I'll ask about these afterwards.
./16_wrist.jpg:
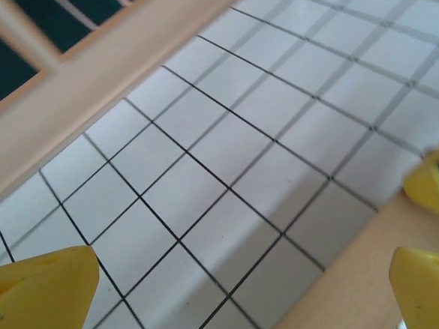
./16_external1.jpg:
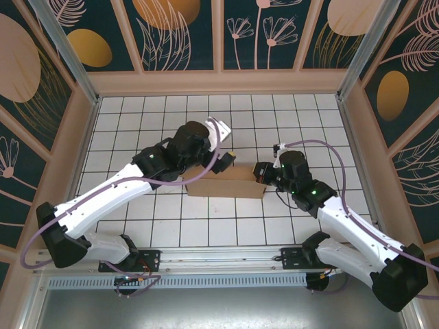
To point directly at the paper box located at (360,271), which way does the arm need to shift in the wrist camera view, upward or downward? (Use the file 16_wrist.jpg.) Down.
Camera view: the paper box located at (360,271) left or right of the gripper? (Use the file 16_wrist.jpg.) Right.
